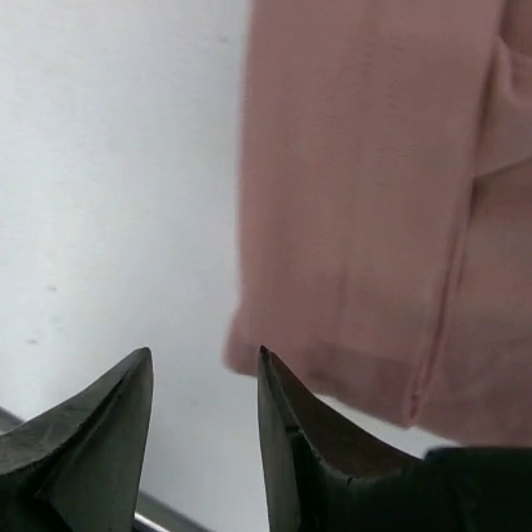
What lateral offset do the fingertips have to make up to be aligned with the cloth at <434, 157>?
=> 6.4 cm right
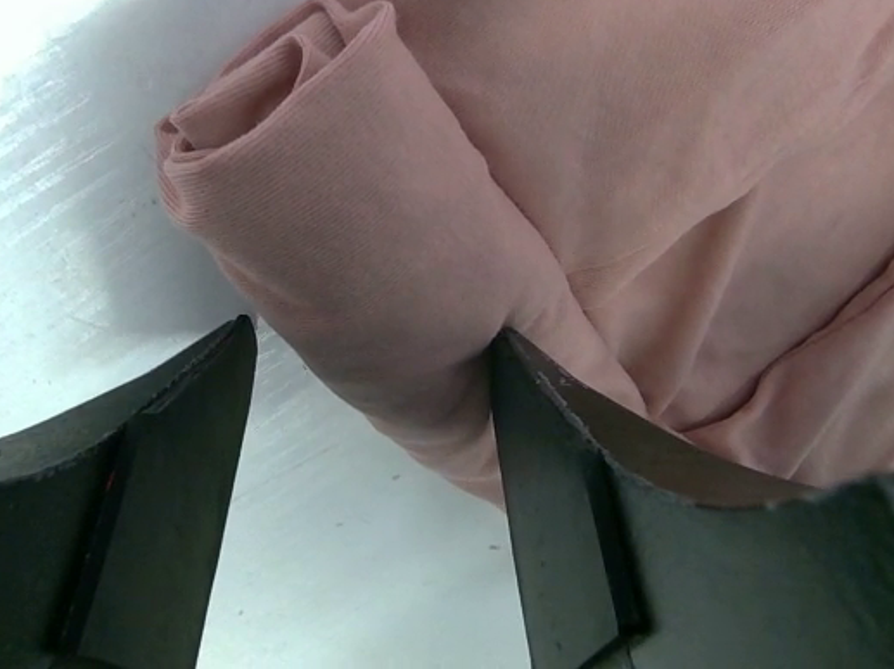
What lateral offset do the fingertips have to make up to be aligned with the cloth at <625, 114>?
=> 5.4 cm right
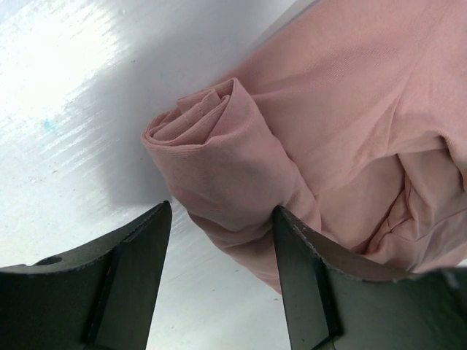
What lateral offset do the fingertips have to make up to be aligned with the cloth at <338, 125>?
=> 6.0 cm right
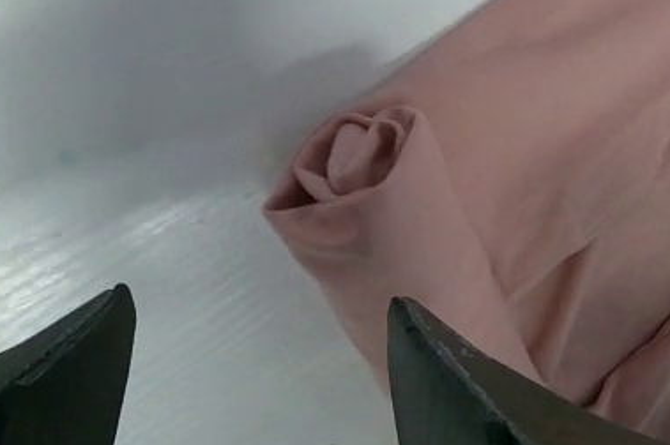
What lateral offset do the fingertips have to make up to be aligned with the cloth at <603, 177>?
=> 11.4 cm right
